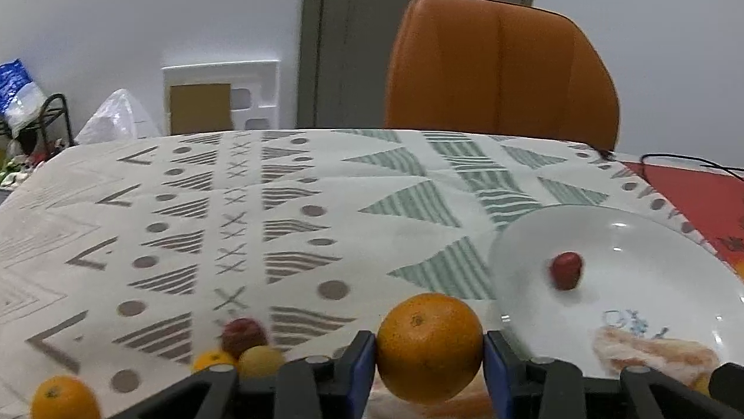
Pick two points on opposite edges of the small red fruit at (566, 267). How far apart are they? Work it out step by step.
Actual span: about 2.6 cm
Edges: (566, 252), (566, 290)
Span in the image = 290 - 252 = 38 px
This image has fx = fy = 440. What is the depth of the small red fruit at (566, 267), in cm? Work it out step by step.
Depth = focal length * actual span / span in the image = 440 * 2.6 / 38 = 30.1 cm
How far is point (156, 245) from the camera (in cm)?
27.0
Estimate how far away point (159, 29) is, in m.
1.268
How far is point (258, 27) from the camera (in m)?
1.398
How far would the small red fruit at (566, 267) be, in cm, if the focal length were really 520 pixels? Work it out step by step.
Depth = focal length * actual span / span in the image = 520 * 2.6 / 38 = 35.6 cm
